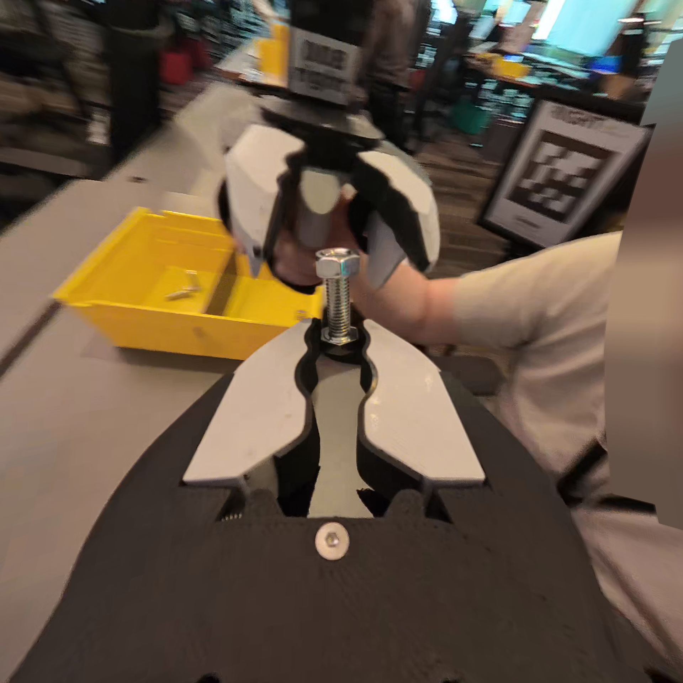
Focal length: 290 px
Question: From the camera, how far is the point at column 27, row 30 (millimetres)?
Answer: 2027 millimetres

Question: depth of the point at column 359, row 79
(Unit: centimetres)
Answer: 167 centimetres

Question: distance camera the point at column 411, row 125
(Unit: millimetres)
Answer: 1815 millimetres

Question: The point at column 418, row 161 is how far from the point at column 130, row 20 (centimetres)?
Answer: 301 centimetres

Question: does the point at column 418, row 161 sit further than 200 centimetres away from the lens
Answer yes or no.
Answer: yes

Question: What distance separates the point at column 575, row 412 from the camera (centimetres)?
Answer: 32 centimetres

